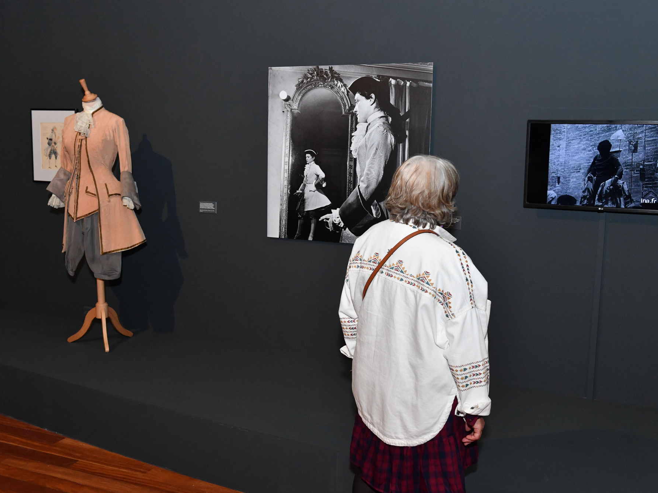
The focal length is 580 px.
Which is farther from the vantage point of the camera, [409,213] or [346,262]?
[346,262]

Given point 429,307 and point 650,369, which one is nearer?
point 429,307

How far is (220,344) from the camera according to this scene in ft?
12.9

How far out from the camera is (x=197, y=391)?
3089 millimetres

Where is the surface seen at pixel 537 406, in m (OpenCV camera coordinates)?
(1.05, 0.81, 2.91)

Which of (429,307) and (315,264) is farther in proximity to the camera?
(315,264)

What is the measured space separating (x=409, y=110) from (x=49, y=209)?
9.50 feet

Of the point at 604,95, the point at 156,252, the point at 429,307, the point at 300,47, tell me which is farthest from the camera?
the point at 156,252

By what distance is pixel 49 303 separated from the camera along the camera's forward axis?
4603mm

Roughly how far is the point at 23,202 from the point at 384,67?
3061 mm

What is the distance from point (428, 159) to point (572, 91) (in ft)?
4.98

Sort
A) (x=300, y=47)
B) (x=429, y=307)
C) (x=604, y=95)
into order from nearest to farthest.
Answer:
(x=429, y=307)
(x=604, y=95)
(x=300, y=47)

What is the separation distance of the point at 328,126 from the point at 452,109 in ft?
2.39

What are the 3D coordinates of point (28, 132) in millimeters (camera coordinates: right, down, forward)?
(-2273, -860, 4469)

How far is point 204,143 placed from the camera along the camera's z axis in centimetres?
384

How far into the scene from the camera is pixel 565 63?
2829 mm

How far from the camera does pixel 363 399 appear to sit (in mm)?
1853

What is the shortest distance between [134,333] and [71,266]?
0.73 meters

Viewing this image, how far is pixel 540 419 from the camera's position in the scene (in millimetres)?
2752

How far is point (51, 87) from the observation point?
4.35m

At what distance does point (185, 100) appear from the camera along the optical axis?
386 centimetres

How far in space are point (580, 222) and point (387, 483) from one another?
1780 millimetres

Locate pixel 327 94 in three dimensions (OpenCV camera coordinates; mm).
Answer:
(-8, -882, 3382)
